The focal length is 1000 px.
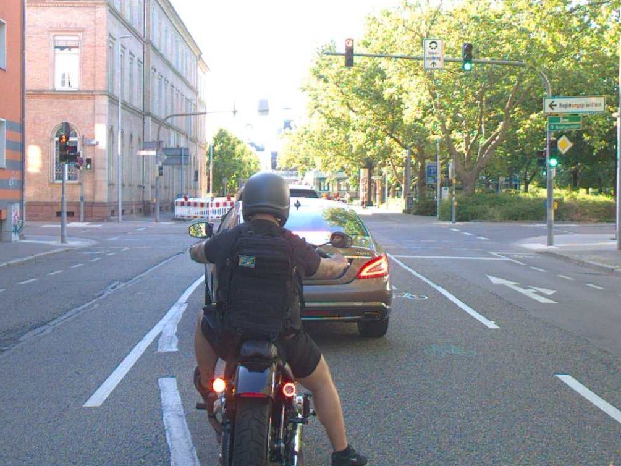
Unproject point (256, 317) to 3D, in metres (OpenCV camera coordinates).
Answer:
(-0.26, 0.39, 4.87)

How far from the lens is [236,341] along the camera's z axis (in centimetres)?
507

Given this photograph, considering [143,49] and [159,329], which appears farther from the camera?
[143,49]

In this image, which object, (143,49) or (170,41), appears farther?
(170,41)

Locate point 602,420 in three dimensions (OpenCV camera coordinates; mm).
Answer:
(2006, 1226, 6901)

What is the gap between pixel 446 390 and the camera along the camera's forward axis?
7838mm

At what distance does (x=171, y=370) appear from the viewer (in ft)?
28.6

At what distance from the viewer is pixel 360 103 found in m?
70.5

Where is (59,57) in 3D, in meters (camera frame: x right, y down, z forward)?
(-12.21, -8.13, 48.09)

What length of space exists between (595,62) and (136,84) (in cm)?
2532

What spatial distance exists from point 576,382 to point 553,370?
0.55 meters

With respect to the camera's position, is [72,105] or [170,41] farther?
[170,41]

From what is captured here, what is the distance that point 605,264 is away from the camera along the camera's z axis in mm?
22224

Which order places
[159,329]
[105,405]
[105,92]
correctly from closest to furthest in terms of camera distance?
[105,405] < [159,329] < [105,92]

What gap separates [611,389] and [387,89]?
2102 inches

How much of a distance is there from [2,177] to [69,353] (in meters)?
20.4

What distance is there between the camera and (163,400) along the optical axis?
7.42 meters

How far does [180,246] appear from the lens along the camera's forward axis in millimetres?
28591

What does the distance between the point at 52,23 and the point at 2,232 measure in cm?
2082

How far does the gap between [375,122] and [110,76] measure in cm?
2584

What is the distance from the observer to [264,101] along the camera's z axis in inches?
2039

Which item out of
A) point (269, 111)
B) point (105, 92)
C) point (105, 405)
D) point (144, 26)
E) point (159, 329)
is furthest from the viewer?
point (144, 26)

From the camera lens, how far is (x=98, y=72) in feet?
157
